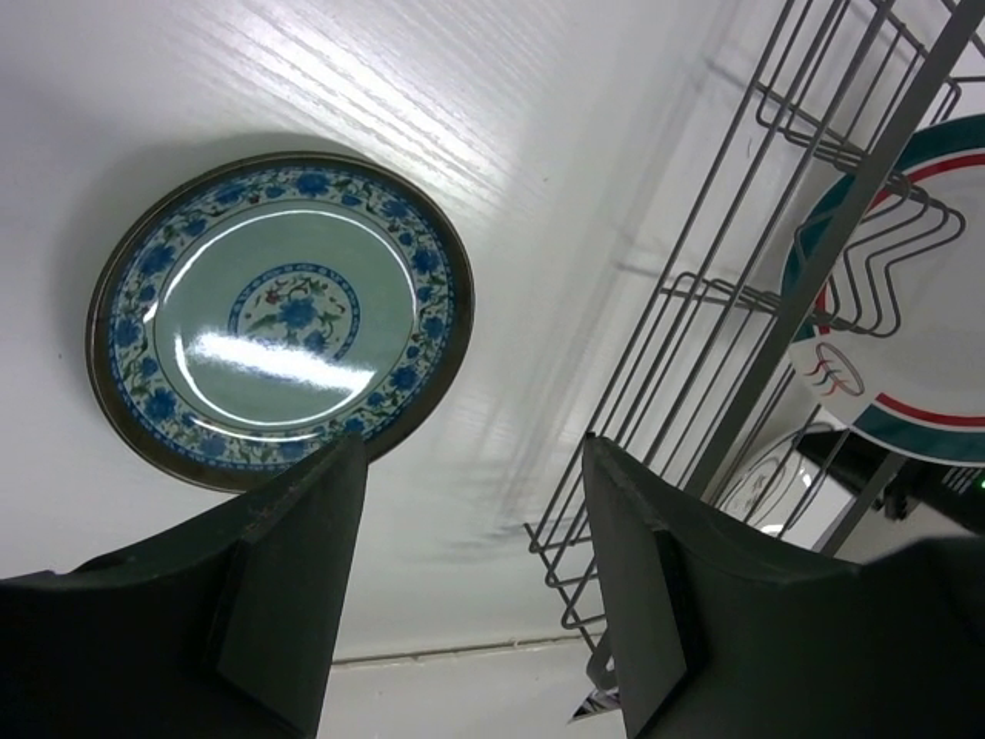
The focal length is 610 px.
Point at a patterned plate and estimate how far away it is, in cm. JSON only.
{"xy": [282, 308], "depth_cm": 24.3}
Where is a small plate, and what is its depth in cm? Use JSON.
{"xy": [901, 381], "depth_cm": 37.0}
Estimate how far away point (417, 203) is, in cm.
24.0
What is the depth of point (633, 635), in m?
0.093
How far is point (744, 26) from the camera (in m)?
0.298
